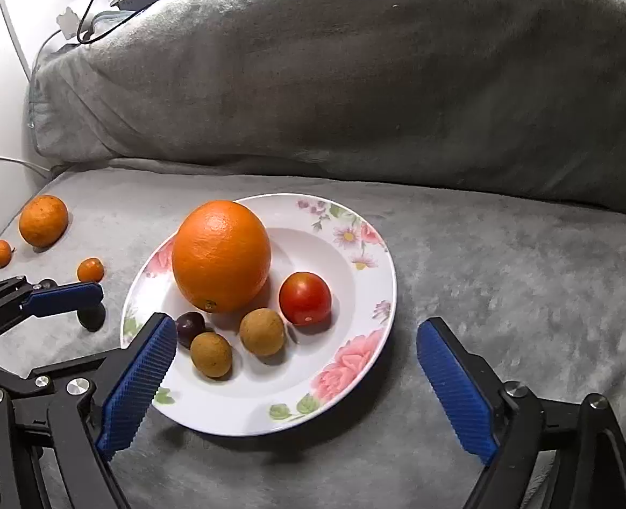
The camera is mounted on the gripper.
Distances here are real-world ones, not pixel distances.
A straight line from the spot at [474, 320] to the spot at [324, 355] would be 0.096 m long.
A string stretched from the spot at [571, 231] to the spot at [372, 105] would measure 0.196 m.
The spot at [324, 355] sits 0.179 m from the camera.
Along the camera's viewing axis, the spot at [507, 400] is 0.070 m out.
Along the optical axis, the spot at [153, 188] is offset behind the spot at [571, 231] by 0.145 m.
The spot at [372, 105] appears at a camera distance of 0.240 m.
